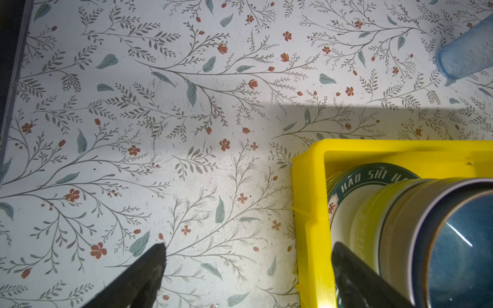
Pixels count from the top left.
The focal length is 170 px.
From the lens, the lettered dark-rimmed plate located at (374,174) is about 24 centimetres away.
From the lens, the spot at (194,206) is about 24 centimetres away.
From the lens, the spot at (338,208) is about 23 centimetres away.
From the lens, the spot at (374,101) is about 31 centimetres away.
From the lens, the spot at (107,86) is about 25 centimetres away.
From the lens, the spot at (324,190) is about 17 centimetres away.
